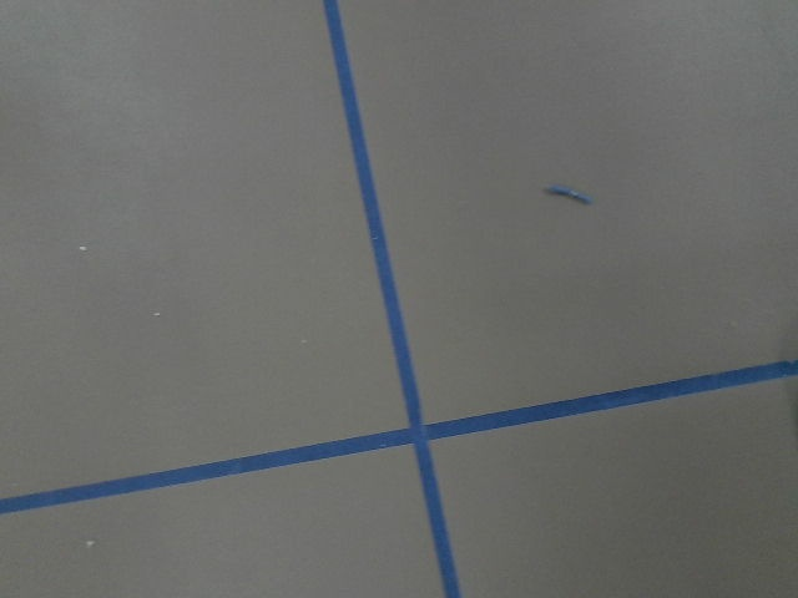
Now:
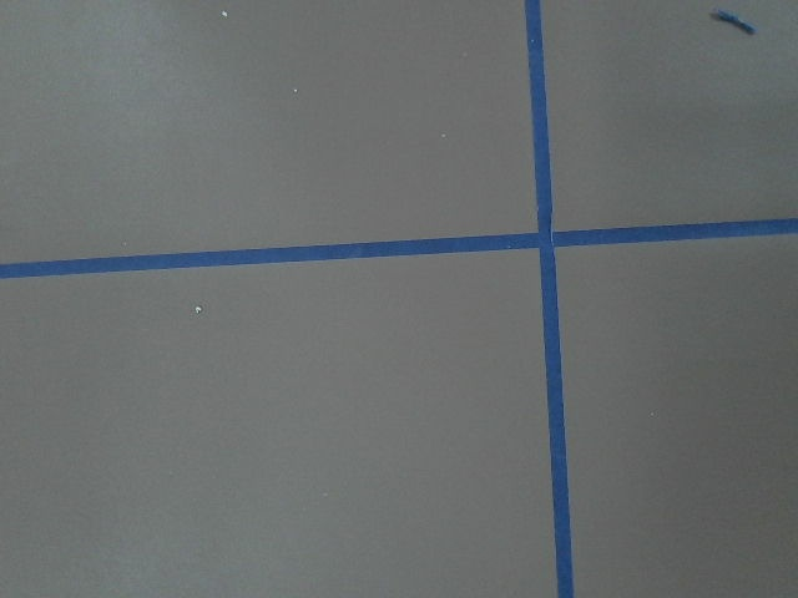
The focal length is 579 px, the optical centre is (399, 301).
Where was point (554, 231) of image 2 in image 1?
[424, 424]
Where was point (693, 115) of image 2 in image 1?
[545, 291]
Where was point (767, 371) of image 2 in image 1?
[662, 544]
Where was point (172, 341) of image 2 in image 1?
[68, 579]
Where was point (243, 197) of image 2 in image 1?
[122, 425]
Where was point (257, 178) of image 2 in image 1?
[133, 405]
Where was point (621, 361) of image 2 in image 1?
[511, 551]
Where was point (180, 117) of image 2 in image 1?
[56, 354]
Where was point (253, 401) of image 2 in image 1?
out of view
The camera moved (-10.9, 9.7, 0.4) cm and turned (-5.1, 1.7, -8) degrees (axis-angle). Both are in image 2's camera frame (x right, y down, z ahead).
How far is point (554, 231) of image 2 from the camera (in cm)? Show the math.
Same point in image 1: (424, 424)
Lens distortion: small
Corrected for the turn = (424, 424) rotated by (5.1, -1.7, 8) degrees = (393, 372)
Disparity in x = 393 - 554 = -161 px
Pixels from centre = 393 - 399 = -6 px
Depth = (focal length · move right - pixels from centre · move ahead) / disparity = (579 · (-10.9) - (-6) · 0.4) / (-161) = (-6311.1 - (-2.4)) / (-161) = -6308.7 / (-161) = 39.2 cm
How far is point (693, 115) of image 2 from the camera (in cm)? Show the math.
Same point in image 1: (545, 291)
Lens distortion: small
Corrected for the turn = (545, 291) rotated by (5.1, -1.7, 8) degrees = (531, 259)
Disparity in x = 531 - 693 = -162 px
Pixels from centre = 531 - 399 = 132 px
Depth = (focal length · move right - pixels from centre · move ahead) / disparity = (579 · (-10.9) - 132 · 0.4) / (-162) = (-6311.1 - 52.8) / (-162) = -6363.9 / (-162) = 39.3 cm
